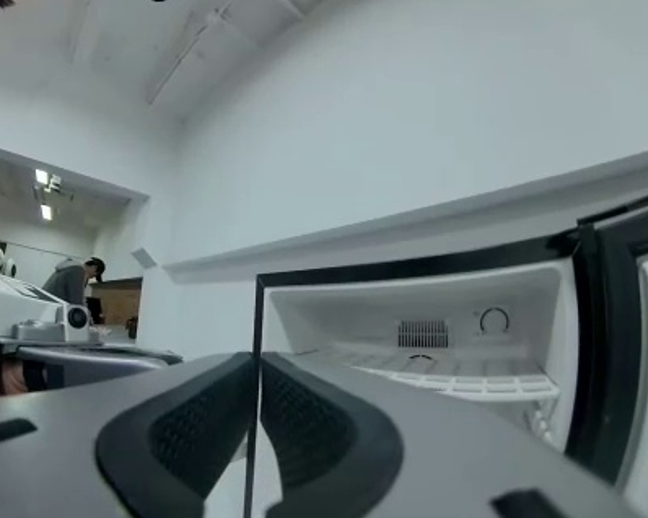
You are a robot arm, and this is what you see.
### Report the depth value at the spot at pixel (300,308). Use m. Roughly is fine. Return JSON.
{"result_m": 0.44}

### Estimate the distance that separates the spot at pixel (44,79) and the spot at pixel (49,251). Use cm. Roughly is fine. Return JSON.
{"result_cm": 361}

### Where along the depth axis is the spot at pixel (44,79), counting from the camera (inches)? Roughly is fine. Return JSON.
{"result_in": 36}

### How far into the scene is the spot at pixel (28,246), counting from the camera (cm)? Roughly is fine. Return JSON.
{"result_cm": 244}

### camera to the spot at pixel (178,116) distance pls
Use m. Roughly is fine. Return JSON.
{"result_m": 2.12}

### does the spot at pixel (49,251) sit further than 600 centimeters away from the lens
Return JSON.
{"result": false}

